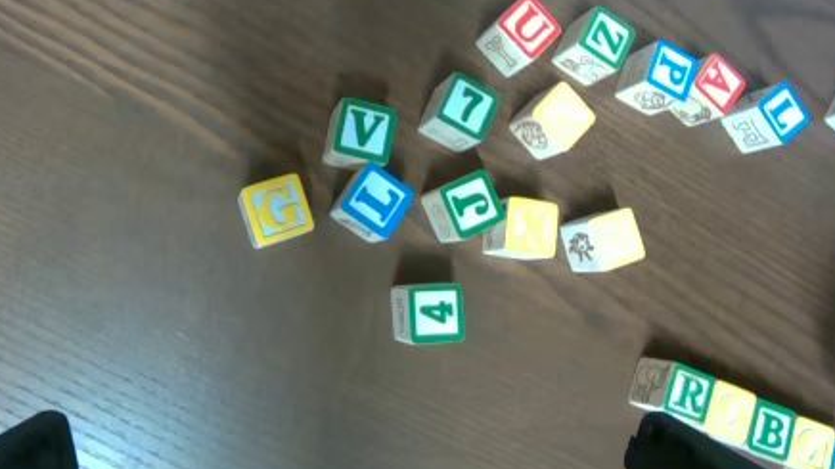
If the camera wanted to lean toward the block at (272, 200), which way would it lean, right or left?
Left
If the photo is rotated 90 degrees clockwise, which ends up farther right: the block at (272, 200) or the yellow cube at (554, 121)?
The yellow cube
With x increasing rightward in the image, would sorting the list [the yellow cube at (554, 121), the blue-lettered cube at (370, 209)] by ascending x leave it unchanged?
No
If the yellow cube at (554, 121) and the block at (272, 200) were packed in a box in reverse order from how the photo shows them, which side would the block at (272, 200) be on, left or right?
Right
Cropping in from just one edge, from which edge, bottom or top, would the yellow cube at (554, 121) survive longer than the blue-lettered cube at (370, 209)?
Bottom
